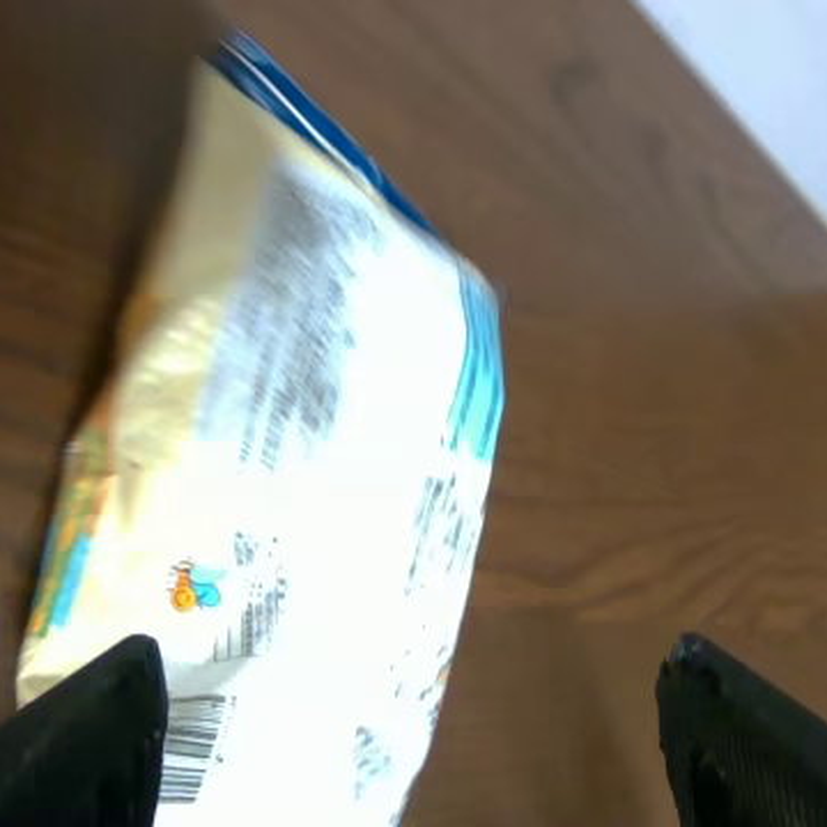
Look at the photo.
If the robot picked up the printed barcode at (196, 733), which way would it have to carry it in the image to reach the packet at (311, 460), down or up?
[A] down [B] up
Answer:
B
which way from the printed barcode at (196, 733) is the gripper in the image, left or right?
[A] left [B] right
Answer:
B
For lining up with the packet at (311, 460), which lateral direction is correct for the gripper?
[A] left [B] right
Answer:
A
